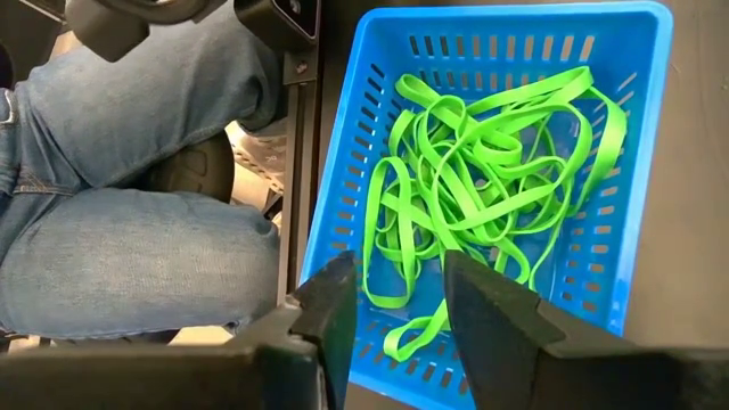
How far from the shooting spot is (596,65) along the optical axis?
0.482 ft

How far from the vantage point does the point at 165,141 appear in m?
0.520

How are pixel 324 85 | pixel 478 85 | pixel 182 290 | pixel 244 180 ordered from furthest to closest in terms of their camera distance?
pixel 244 180 > pixel 182 290 > pixel 324 85 > pixel 478 85

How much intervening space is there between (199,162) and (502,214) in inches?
19.99

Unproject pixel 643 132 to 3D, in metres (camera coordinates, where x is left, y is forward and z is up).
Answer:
(-0.091, 0.118, 0.023)

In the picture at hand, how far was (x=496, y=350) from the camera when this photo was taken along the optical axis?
2.88 inches

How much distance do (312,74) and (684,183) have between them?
0.201 metres

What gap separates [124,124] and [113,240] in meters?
0.154

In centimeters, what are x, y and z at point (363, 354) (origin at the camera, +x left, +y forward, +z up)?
(-0.1, 15.8, -6.5)

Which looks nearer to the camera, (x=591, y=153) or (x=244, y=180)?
(x=591, y=153)

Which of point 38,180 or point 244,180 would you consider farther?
point 244,180

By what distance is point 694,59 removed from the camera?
0.164 meters

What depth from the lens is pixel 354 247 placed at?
18.3cm

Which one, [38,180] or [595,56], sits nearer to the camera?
[595,56]

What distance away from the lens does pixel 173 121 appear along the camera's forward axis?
1.632 ft

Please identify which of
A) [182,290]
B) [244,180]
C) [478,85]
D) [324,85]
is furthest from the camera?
[244,180]

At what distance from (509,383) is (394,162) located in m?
0.116

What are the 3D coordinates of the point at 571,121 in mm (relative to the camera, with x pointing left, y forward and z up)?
(-99, 172, 39)

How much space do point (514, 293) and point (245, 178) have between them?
924mm

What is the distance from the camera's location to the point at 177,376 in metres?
0.034

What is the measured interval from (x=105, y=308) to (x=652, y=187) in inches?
21.68

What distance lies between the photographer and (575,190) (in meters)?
0.157

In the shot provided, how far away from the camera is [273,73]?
0.535 metres
